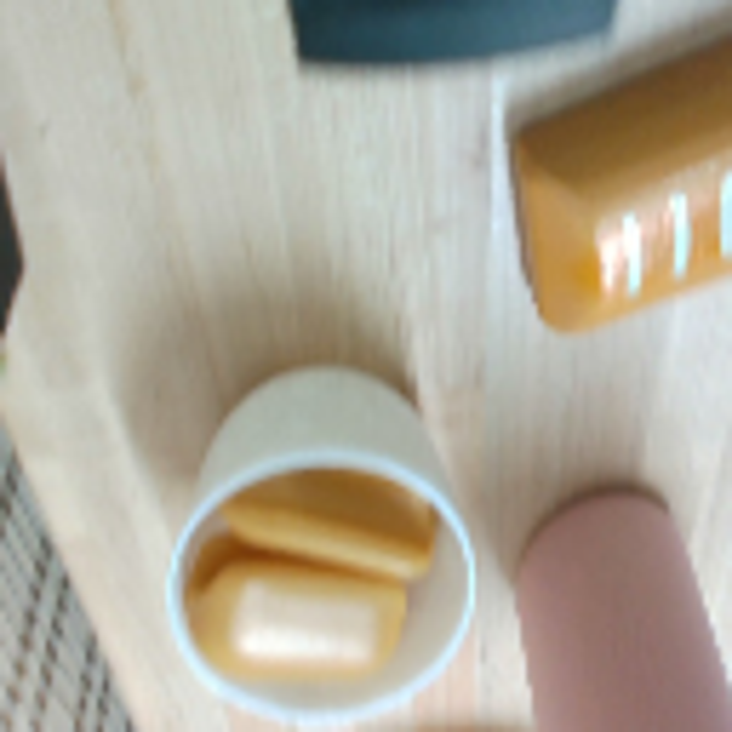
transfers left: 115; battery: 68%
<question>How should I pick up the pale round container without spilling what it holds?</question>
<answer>Grip it gently around its outer sides and keep it upright as you lift.</answer>
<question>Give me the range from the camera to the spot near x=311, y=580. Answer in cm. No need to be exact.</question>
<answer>25 centimetres</answer>
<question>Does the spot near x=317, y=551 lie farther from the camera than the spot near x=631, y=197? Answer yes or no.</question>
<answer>yes</answer>
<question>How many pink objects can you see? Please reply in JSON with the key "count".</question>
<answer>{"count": 1}</answer>
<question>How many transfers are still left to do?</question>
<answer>There are 115 transfers left.</answer>
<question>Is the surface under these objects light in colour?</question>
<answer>Yes, it is a pale, wood-grained surface.</answer>
